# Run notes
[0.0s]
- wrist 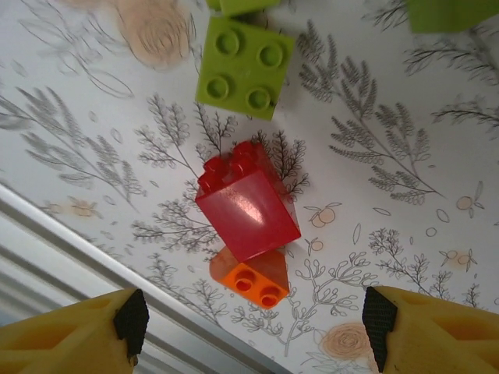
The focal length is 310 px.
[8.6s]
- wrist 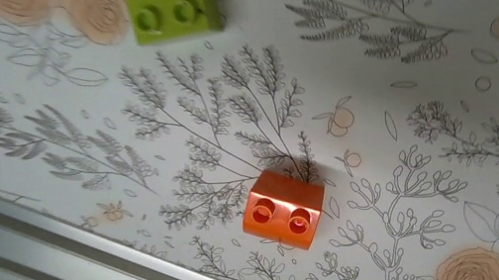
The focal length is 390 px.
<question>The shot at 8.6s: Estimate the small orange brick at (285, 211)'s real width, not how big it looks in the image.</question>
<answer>3.1 centimetres.</answer>
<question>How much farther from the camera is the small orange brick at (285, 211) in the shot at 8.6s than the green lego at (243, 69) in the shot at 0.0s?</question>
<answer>5.0 centimetres.</answer>
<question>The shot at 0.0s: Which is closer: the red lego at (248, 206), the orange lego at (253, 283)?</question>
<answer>The red lego.</answer>
